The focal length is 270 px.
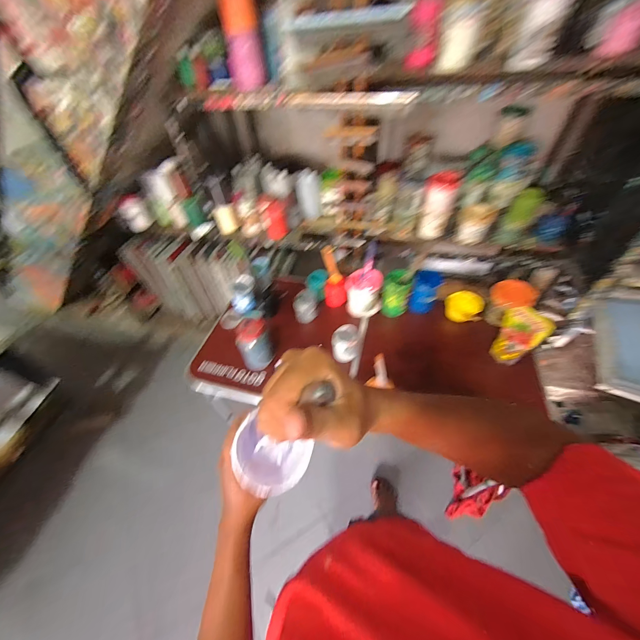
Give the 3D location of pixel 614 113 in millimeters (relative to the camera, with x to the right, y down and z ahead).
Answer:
(951, -667, 887)

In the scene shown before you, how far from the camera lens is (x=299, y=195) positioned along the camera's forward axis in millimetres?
1357

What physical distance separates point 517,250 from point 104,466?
85.82 inches

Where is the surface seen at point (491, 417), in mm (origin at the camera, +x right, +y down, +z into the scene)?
(165, 93, 264)

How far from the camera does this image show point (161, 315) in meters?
1.964

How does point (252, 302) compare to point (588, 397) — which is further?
point (588, 397)

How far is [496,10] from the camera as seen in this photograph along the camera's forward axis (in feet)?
3.244

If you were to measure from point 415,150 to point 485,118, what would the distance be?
305 millimetres

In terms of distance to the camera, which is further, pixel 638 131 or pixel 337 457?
pixel 337 457

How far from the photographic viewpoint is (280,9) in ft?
2.474

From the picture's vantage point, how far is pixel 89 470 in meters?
1.344

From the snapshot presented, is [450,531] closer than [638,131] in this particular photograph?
No

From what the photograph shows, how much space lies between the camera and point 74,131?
962 mm

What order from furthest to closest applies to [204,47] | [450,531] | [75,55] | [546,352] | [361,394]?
[546,352] → [450,531] → [204,47] → [75,55] → [361,394]

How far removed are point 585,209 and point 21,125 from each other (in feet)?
7.196

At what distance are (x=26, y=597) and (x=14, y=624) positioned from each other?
0.070 metres

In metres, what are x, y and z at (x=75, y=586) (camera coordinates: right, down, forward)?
(-1.031, 1.122, 1.158)

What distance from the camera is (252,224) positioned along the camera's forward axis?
135.1 cm

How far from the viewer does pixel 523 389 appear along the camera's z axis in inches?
35.12

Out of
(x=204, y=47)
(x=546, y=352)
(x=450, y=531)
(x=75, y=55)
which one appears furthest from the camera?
(x=546, y=352)

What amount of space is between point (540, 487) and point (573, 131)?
1.660 metres

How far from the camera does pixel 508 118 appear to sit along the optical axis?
3.870 feet

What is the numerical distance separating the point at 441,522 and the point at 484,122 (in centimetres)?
176.6
